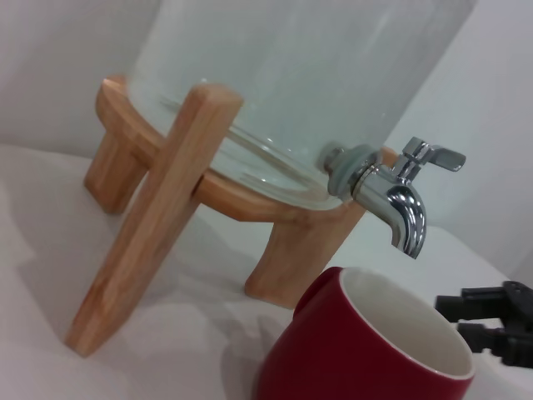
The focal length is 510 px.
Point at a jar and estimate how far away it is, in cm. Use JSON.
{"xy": [328, 72], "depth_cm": 23.8}
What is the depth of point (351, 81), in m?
0.240
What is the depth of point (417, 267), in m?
0.622
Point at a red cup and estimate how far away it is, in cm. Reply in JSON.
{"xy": [361, 339], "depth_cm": 21.9}
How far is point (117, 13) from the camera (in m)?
0.359
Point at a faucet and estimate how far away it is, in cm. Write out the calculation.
Position in the image: (384, 189)
Opposite edges: (328, 151), (419, 197)
Span in the image = sqrt((419 - 328)^2 + (197 - 151)^2) = 102 px
Actual span: about 5.0 cm
Distance = focal length * actual span / span in the image = 510 * 5.0 / 102 = 25.0 cm
